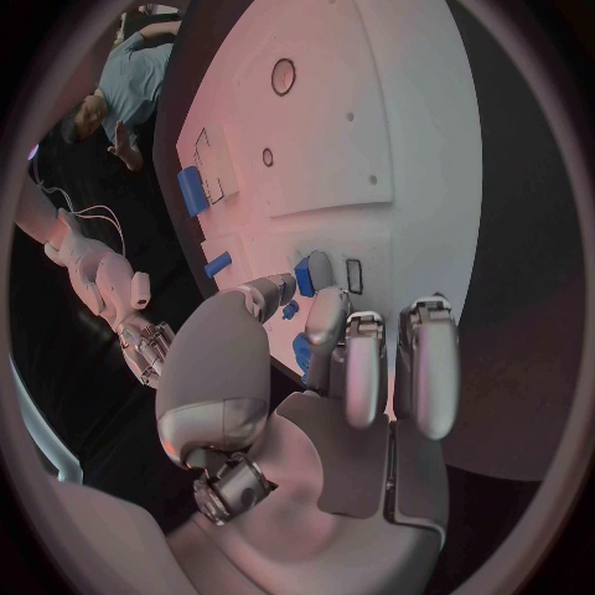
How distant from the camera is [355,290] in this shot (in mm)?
125

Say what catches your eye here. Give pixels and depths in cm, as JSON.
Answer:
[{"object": "board", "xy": [373, 138], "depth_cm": 6.9}]

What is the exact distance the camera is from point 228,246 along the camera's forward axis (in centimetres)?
21.7

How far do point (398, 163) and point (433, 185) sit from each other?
0.021 meters

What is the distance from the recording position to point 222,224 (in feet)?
0.712

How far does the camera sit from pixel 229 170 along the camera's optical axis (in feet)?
0.488

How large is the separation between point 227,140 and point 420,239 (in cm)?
18.6

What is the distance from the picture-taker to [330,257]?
0.125m

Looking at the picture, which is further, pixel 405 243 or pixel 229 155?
pixel 229 155

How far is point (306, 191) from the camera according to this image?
0.360 ft

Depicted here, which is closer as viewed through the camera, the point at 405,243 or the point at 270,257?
the point at 405,243

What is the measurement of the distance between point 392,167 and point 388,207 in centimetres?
1.9

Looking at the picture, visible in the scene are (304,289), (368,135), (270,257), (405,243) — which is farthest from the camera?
(270,257)

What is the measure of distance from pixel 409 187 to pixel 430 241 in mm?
28

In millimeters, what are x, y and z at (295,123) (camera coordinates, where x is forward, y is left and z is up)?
(88, 3, 93)

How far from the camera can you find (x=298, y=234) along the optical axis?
13.7 cm

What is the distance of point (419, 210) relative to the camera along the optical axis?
0.076 metres

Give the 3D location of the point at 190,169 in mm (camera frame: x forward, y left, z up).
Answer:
(176, 150, 142)
